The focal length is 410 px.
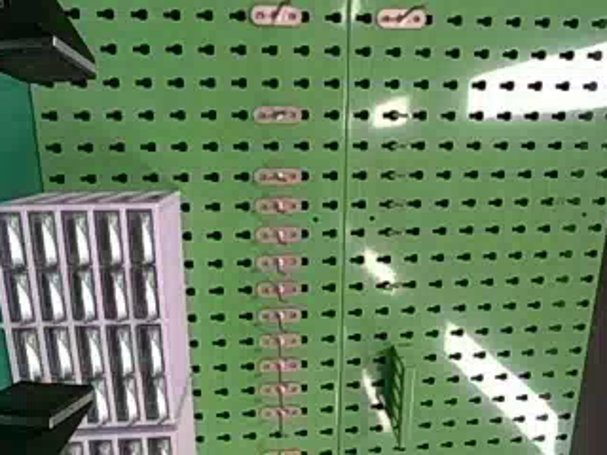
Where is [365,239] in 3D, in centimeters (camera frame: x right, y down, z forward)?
(10.8, 2.2, 72.3)

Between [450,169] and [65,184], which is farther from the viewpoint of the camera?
[450,169]

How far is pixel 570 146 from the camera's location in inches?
28.69

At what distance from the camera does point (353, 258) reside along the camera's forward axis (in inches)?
29.62

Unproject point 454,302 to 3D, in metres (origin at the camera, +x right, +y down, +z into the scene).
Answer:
(0.280, 0.139, 0.767)

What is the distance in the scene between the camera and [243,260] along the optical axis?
2.382 ft

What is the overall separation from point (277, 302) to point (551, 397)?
23.37 inches

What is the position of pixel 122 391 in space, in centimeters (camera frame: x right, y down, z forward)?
(-26.1, 23.7, 57.9)

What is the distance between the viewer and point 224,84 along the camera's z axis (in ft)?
2.119

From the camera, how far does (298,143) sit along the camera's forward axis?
69.8 cm

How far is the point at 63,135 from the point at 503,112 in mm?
735

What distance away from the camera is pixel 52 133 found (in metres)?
0.632

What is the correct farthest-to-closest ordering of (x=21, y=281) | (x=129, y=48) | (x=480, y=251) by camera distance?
(x=480, y=251)
(x=129, y=48)
(x=21, y=281)

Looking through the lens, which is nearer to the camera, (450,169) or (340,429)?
(450,169)

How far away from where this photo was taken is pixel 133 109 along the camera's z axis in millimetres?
638

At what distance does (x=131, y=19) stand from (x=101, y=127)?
0.560 feet

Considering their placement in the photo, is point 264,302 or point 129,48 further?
point 264,302

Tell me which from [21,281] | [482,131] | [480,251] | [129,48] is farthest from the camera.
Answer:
[480,251]

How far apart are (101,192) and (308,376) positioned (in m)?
0.489

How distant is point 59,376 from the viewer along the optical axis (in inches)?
21.97

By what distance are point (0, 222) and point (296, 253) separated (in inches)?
17.00

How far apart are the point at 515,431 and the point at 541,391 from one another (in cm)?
10.0

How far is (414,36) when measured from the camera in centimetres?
66.3
